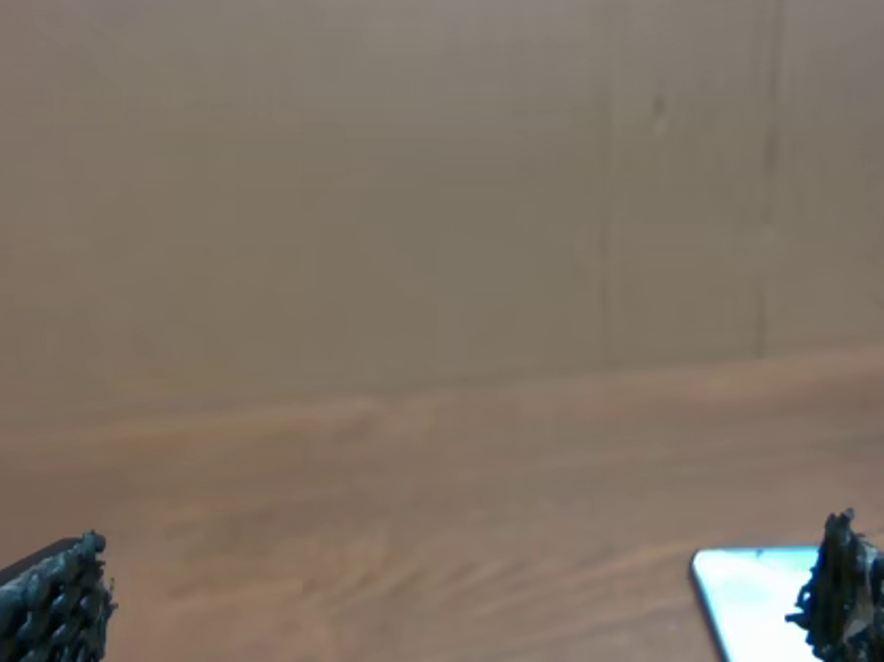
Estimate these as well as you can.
Along the tool axis, the phone at pixel 749,578 sits beyond the tool tip by 20 centimeters.
To point straight at the phone at pixel 749,578, the robot's hand shifts in its camera picture down.
The lateral move that lines the hand up with the phone at pixel 749,578 is 17 centimeters to the right.
